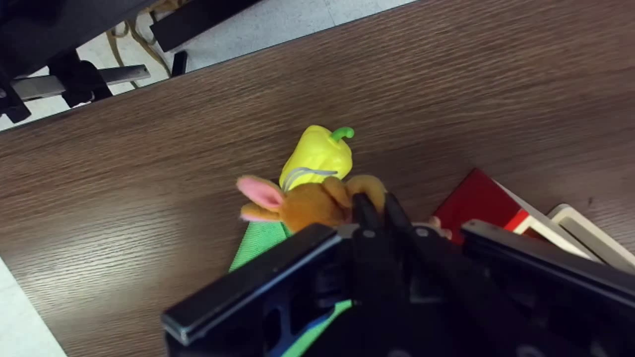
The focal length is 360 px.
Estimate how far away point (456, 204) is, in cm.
29.1
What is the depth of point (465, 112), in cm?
29.2
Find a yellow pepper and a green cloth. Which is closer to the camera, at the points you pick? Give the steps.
Yellow pepper: pixel (320, 159), depth ≈ 28.0 cm
Green cloth: pixel (265, 233), depth ≈ 33.2 cm
Compare the depths: 28.0 < 33.2
Answer: yellow pepper
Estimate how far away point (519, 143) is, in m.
0.298
